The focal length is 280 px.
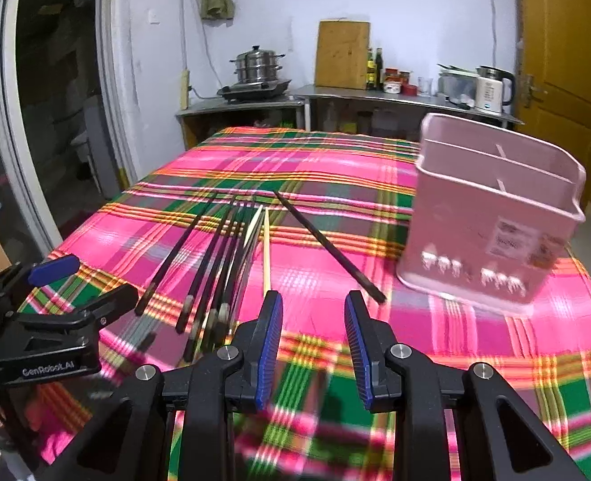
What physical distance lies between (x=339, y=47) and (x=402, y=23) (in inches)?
16.56

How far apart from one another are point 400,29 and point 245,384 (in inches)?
70.36

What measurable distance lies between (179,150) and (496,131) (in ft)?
5.183

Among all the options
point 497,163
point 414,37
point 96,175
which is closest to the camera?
point 497,163

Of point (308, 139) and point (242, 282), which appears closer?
point (242, 282)

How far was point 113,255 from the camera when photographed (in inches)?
11.72

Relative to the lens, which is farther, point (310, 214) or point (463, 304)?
point (310, 214)

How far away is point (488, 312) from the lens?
0.194 metres

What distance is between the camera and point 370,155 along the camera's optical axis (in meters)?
0.492

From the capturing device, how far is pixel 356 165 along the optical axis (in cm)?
44.4

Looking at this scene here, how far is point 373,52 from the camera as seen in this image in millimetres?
1298

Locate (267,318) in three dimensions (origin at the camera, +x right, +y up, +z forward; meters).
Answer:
(-0.010, -0.028, 0.097)

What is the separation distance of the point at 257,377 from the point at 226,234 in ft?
0.843

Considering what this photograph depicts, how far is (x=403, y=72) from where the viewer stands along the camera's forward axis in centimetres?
131.2

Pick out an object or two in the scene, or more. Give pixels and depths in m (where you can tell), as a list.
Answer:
- pink utensil basket [493, 220]: 0.163 m
- wooden door [555, 63]
- counter [358, 94]: 1.190 m

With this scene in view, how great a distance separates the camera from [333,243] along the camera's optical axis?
0.291 metres

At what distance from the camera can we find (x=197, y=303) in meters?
0.235

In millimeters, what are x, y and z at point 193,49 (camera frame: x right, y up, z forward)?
(-619, 1107, 1254)
